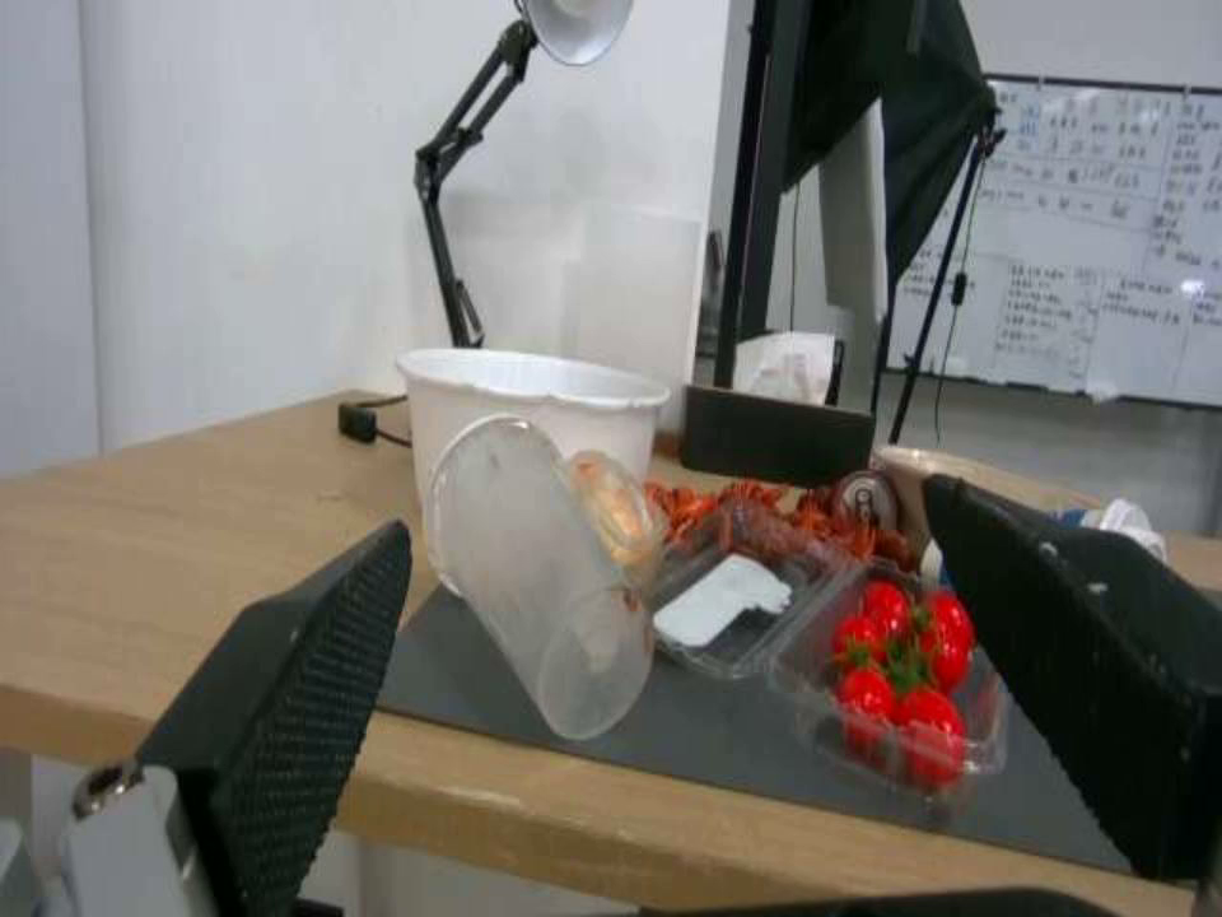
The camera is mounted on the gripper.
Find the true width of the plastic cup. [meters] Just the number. 0.065
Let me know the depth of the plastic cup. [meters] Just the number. 0.278
